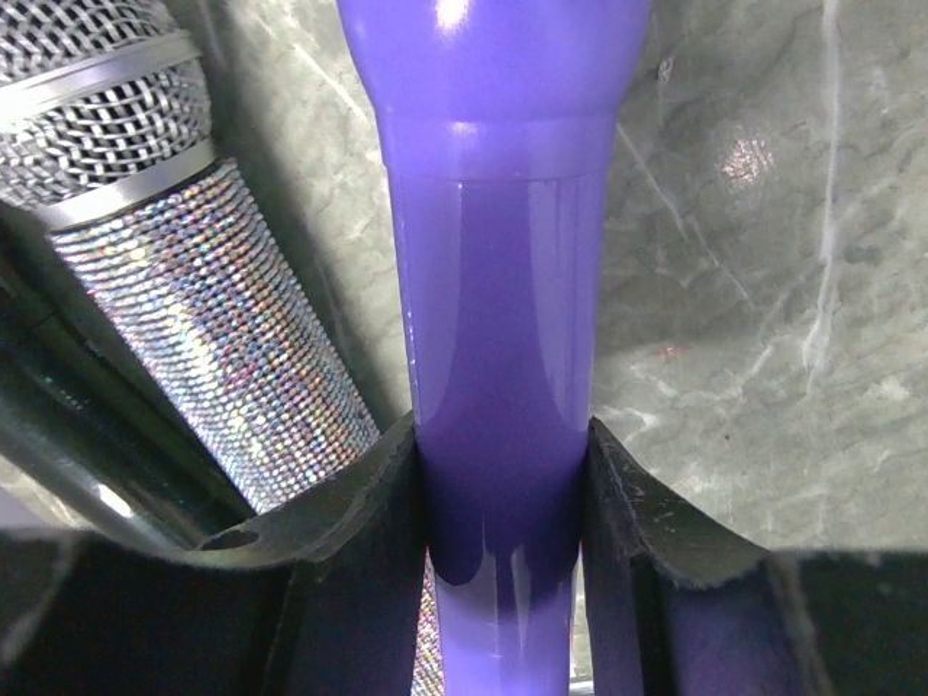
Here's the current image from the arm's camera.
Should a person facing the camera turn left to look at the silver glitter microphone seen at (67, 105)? no
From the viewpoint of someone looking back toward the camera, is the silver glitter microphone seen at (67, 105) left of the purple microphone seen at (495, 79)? no
